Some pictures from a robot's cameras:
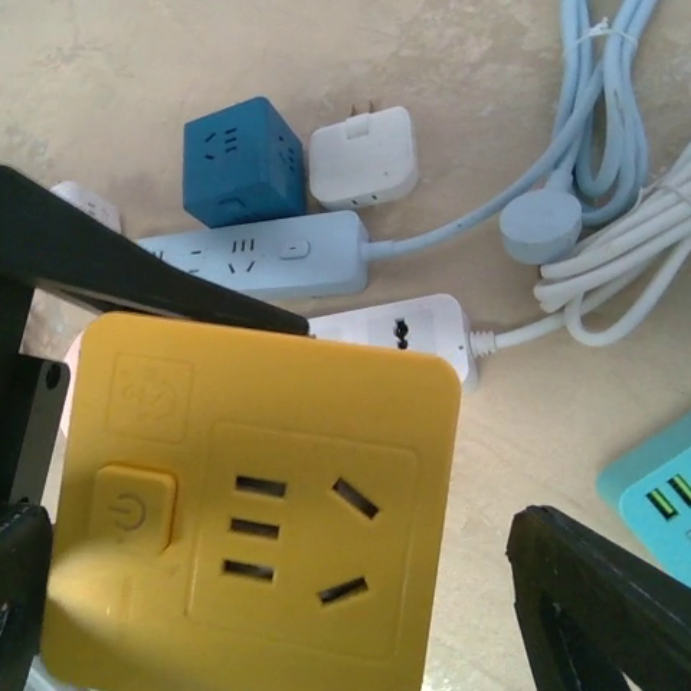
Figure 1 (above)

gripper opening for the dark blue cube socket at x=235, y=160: 7.7 cm
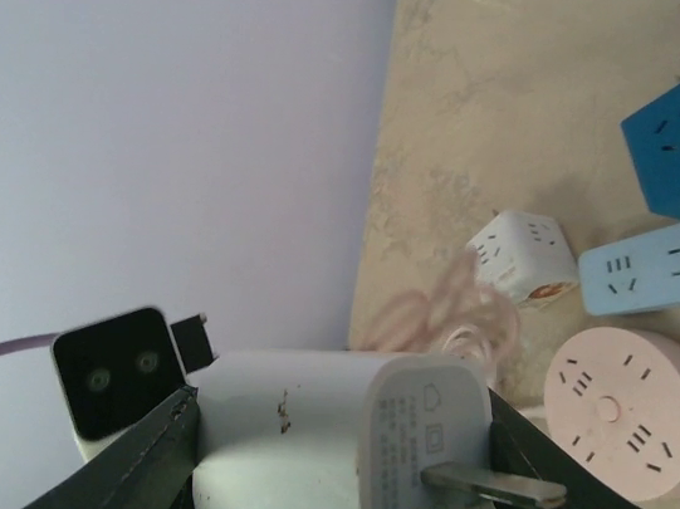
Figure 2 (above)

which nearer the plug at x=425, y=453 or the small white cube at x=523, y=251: The plug
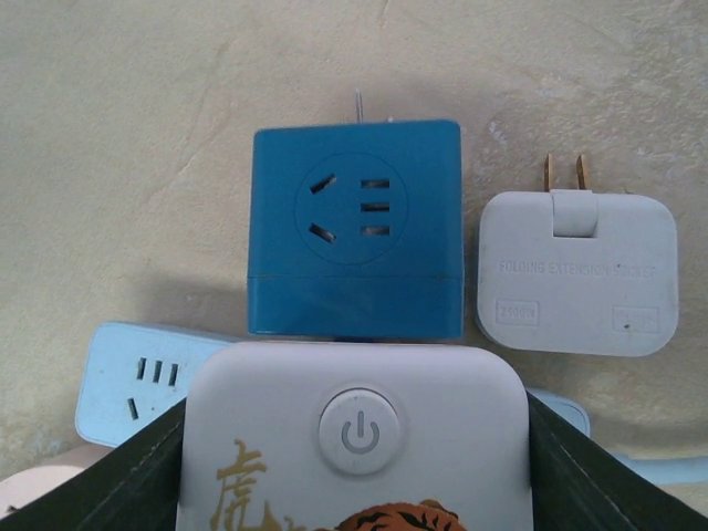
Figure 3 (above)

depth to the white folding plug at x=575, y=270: 14.7 cm
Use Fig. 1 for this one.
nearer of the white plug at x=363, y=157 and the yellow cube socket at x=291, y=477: The yellow cube socket
